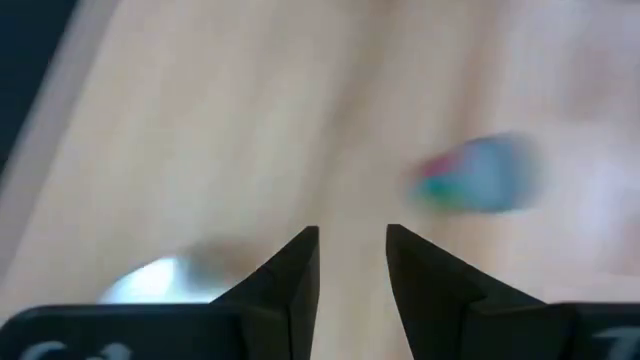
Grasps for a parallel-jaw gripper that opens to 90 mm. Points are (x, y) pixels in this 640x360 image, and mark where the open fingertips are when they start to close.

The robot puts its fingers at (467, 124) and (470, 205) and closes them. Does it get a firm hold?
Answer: No

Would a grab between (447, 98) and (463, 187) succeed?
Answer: No

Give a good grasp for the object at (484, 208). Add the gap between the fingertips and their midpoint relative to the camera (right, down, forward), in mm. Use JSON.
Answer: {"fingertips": [[460, 134], [480, 225]], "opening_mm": 81, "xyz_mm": [130, -3, 284]}

